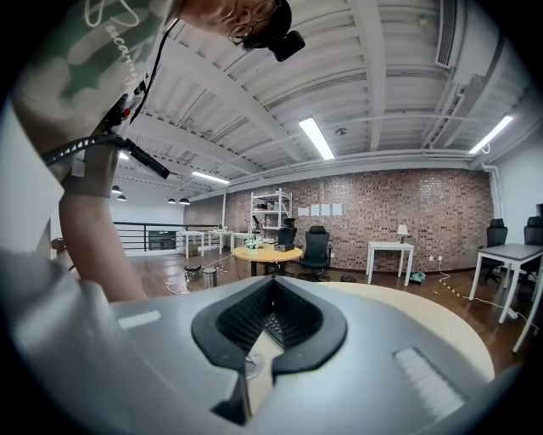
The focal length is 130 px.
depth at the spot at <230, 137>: 246 cm
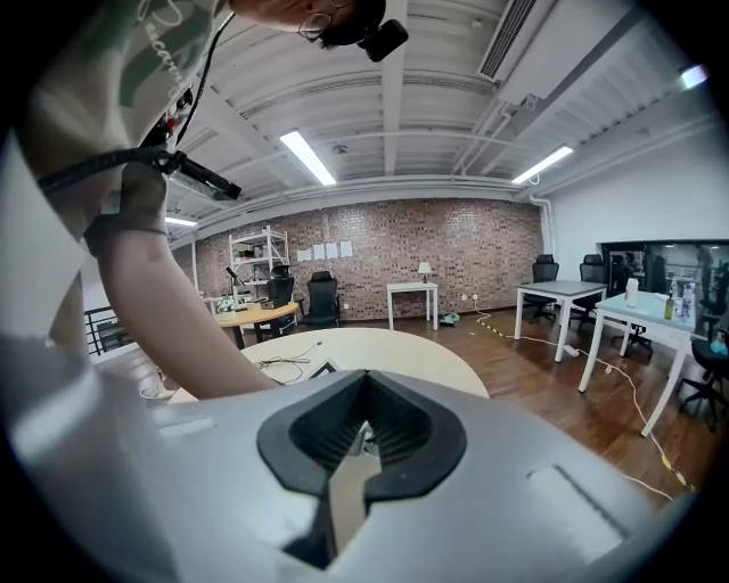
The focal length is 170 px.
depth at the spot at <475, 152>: 196 cm
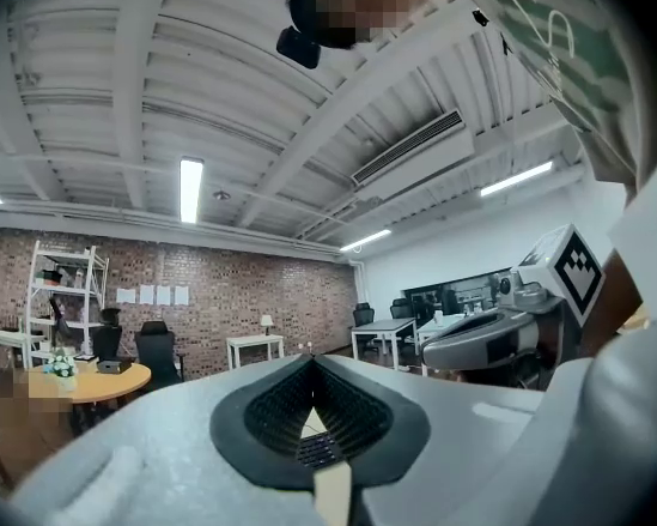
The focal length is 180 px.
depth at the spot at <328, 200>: 300 cm
